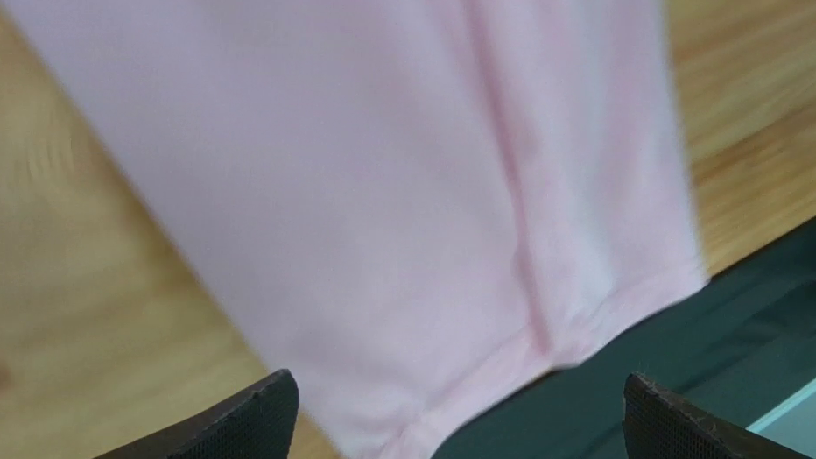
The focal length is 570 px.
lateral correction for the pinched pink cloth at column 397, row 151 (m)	left: 0.027
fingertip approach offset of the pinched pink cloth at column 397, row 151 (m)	0.123
